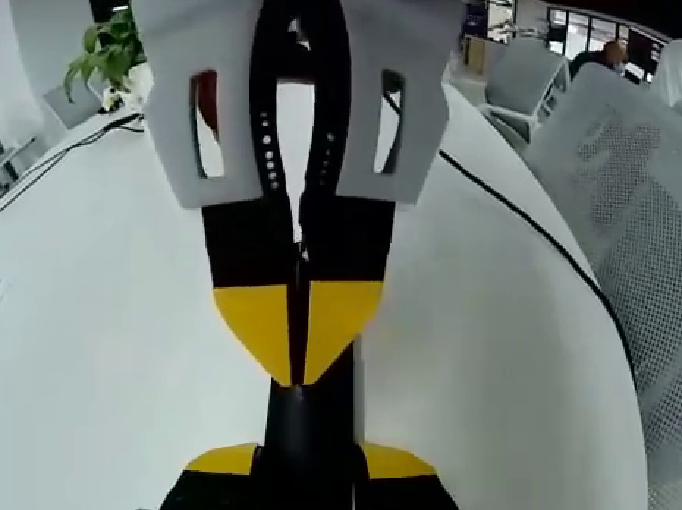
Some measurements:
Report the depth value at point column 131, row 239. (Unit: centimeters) Estimated at 23.4 cm.
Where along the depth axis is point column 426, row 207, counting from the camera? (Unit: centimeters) I'd estimate 23.7 cm.
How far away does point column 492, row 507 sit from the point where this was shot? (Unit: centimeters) Somewhere near 9.1 cm.
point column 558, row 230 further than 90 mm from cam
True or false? True
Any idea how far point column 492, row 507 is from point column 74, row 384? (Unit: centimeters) roughly 25.1 cm
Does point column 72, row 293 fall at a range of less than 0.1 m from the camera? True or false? False
